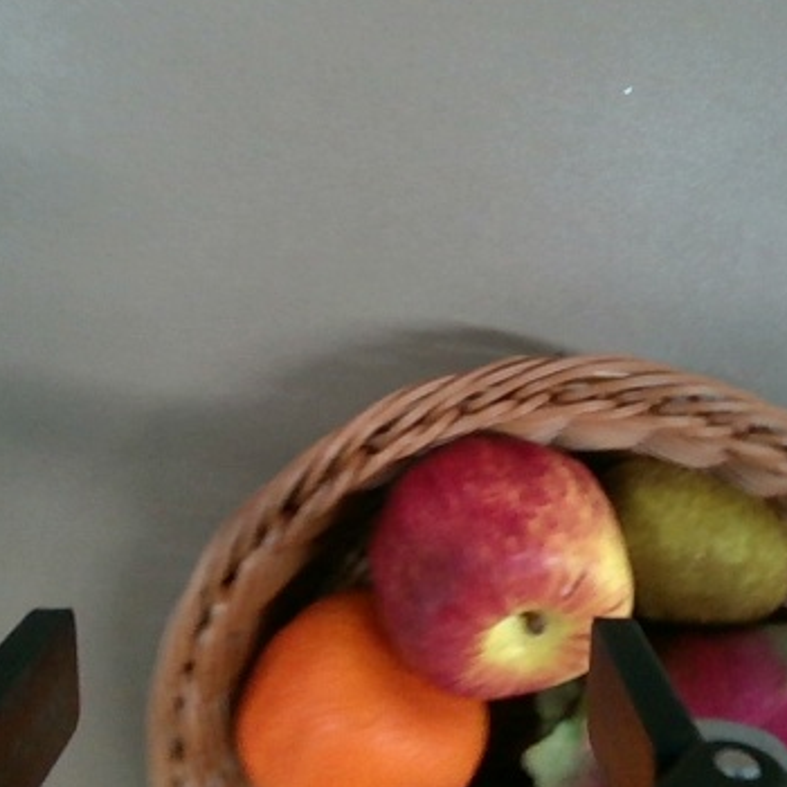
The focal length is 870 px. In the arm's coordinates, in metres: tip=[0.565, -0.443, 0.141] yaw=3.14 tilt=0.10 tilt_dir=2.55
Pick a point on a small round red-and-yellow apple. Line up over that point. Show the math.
Small round red-and-yellow apple: at (495, 552)
Going straight down, the gripper lands at: (329, 516)
Error right in the image: about 0.041 m
Error up in the image: about 0.000 m
Image right, in the arm's axes = (cos(yaw), sin(yaw)) = (cos(3.14), sin(3.14)) = (-1.000, 0.002)
Image up, in the arm's axes = (-sin(yaw), cos(yaw)) = (-0.002, -1.000)
Move = error right * image right + error up * image up = 0.041 * (-1.000, 0.002) + 0.000 * (-0.002, -1.000) = (-0.041, 0.000) m
Goal = tip + move = (0.565, -0.443) + (-0.041, 0.000) = (0.524, -0.443) m
Length of the move = sqrt((-0.041)^2 + 0.000^2) = 0.041 m
Lined up before the move (within 0.02 m)? 0.041 >= 0.02, so no
